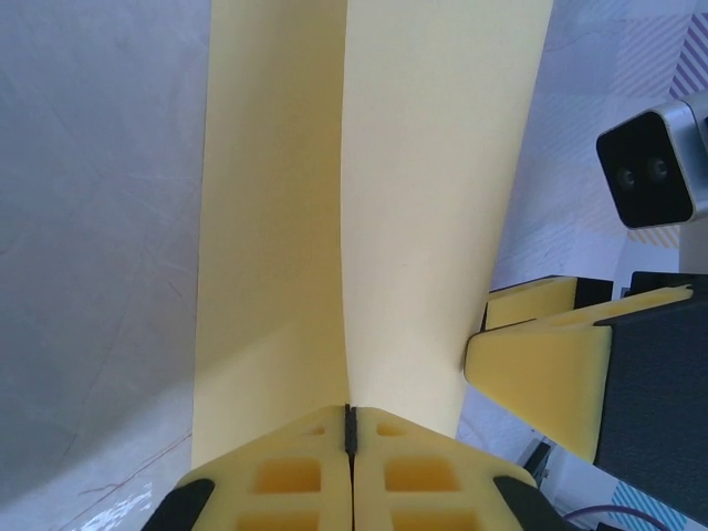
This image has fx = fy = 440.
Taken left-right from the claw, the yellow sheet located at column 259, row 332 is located 2.2 cm to the left.
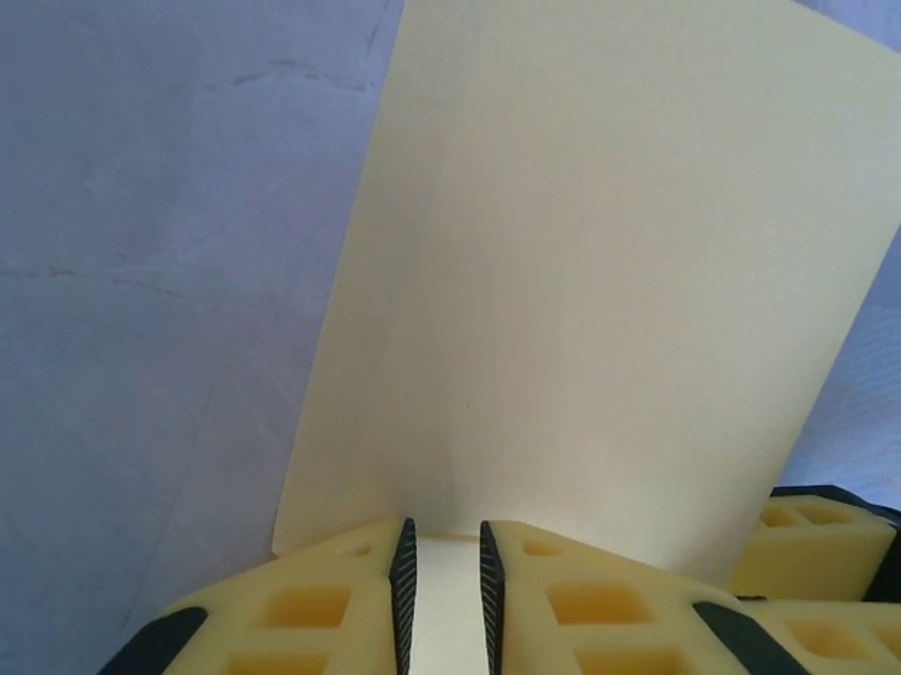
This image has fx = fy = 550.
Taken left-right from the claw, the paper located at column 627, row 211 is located 3.2 cm to the right.
